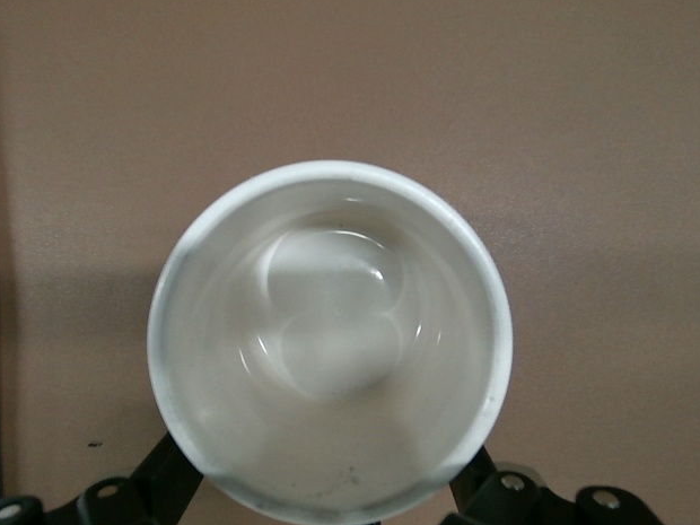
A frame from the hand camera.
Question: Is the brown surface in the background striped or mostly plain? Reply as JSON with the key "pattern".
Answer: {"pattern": "mostly plain"}

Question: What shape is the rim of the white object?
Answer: Round, like a circle

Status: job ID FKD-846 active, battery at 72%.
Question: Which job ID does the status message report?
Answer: The status message reports job ID FKD-846.

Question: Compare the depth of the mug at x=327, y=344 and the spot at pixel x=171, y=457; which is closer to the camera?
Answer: the spot at pixel x=171, y=457

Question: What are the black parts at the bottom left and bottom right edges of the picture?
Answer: The gripper's fingers

